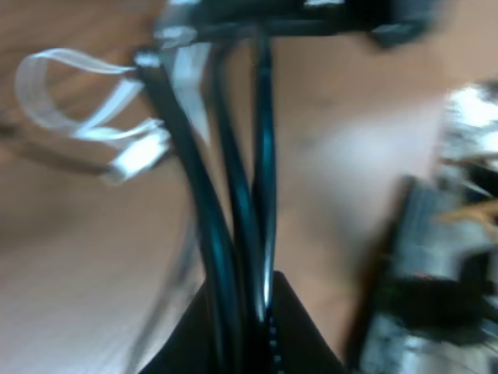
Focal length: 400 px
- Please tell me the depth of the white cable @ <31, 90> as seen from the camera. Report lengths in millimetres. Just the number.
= 318
